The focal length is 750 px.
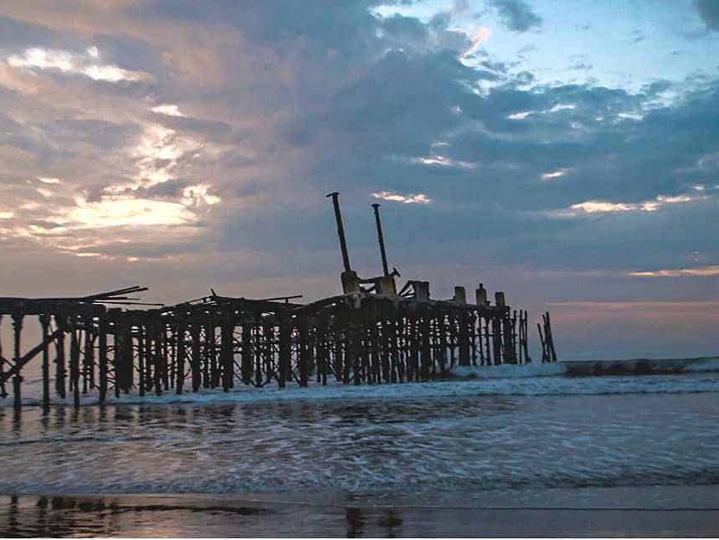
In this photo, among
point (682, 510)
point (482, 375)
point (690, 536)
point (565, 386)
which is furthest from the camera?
point (482, 375)

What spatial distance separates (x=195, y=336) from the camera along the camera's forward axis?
2738 centimetres

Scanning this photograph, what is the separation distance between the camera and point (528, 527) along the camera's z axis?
653cm

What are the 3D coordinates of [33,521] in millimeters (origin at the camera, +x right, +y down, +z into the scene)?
(-3206, 2474, 7341)

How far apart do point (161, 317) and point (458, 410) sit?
12.8 m

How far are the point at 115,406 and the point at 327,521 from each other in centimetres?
1871

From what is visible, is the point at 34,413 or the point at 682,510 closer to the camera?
the point at 682,510

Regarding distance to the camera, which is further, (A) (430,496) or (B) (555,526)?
(A) (430,496)

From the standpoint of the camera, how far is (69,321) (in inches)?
920

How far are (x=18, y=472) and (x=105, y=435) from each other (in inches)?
165

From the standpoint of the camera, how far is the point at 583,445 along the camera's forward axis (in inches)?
464

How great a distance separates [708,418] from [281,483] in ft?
35.3

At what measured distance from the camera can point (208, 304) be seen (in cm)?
2662

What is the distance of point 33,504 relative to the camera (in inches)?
331

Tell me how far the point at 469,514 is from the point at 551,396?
1791 cm

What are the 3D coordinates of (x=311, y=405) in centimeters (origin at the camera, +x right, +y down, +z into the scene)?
(-143, 404, 2228)

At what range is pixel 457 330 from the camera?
38.1 m

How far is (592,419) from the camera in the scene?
16.0 meters

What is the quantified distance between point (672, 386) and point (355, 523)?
22465mm

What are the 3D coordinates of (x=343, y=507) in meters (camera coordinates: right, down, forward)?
(-0.16, 2.44, 7.68)

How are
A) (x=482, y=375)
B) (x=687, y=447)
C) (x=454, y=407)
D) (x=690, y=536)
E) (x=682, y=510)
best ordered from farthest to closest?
(x=482, y=375), (x=454, y=407), (x=687, y=447), (x=682, y=510), (x=690, y=536)

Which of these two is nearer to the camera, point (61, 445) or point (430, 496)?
point (430, 496)

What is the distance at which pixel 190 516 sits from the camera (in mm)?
7422
